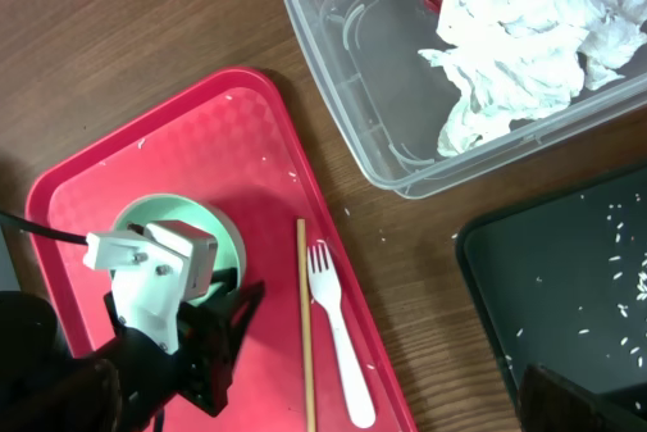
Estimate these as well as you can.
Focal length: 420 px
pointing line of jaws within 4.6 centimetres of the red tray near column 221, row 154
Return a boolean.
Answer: False
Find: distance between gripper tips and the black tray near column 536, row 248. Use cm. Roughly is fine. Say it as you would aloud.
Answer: Twenty-eight centimetres.
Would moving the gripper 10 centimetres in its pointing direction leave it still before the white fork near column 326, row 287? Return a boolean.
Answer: True
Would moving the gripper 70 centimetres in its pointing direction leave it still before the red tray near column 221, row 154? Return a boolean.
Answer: False
